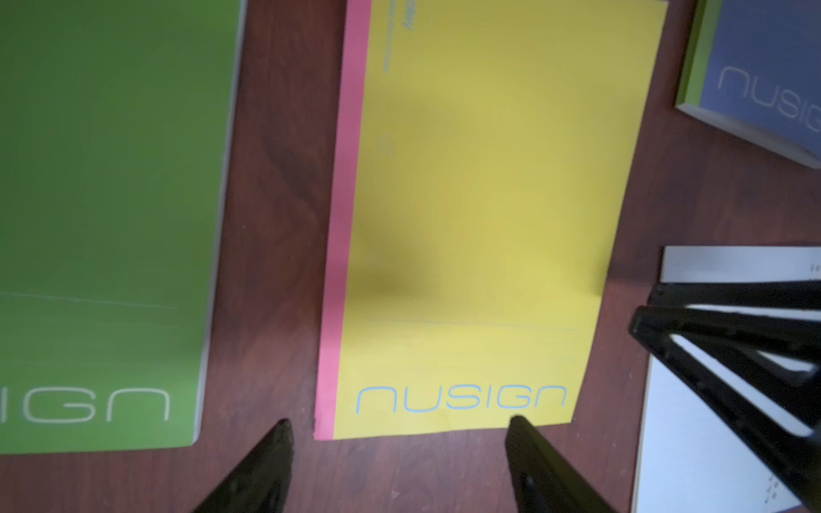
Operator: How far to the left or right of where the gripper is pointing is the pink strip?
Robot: left: 0.8 in
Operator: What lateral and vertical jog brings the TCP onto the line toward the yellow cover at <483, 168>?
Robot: right: 1.5 in and up: 2.4 in
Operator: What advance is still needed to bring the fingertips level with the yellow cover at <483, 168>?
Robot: 3.4 in
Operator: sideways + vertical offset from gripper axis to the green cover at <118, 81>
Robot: left: 4.1 in and up: 3.8 in
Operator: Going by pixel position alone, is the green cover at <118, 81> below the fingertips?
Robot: no
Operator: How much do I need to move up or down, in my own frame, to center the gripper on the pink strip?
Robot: up: 4.7 in
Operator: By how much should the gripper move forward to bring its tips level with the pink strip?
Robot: 3.5 in
